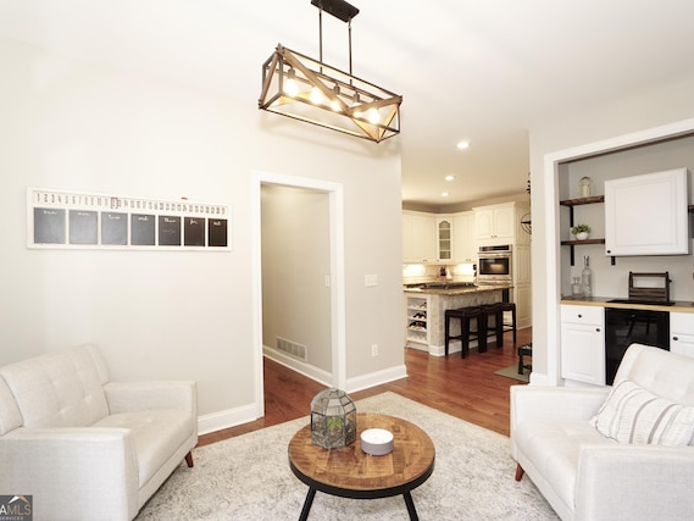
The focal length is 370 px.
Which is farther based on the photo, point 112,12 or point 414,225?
point 414,225

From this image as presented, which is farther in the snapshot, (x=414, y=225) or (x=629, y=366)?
(x=414, y=225)

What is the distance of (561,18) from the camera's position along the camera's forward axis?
7.15 ft

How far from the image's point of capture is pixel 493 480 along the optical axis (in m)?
2.20

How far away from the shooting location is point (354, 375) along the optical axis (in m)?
3.82

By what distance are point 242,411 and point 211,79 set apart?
8.58ft

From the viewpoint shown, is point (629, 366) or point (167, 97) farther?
point (167, 97)

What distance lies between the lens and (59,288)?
2.36m

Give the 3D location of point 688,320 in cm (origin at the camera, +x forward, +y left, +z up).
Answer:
(292, -266, -47)

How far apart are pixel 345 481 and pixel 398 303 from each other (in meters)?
2.77

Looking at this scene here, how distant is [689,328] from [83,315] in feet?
14.5

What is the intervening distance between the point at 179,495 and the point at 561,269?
3.86 meters

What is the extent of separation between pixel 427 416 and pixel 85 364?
250 cm

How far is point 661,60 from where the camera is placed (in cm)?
265

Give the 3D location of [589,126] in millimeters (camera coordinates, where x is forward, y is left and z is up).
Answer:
(3488, -2260, 1249)

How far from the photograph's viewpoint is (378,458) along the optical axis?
1.70 metres

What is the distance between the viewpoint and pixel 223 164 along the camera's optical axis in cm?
300

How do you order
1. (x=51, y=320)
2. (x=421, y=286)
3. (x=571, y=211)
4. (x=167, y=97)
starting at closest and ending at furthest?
(x=51, y=320) → (x=167, y=97) → (x=571, y=211) → (x=421, y=286)

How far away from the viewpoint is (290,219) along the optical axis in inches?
175

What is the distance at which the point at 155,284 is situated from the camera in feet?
8.86

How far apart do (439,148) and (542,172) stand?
3.92 feet

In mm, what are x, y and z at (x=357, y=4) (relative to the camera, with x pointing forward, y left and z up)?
(2018, -59, 1384)

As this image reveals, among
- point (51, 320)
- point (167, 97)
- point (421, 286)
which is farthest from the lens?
point (421, 286)
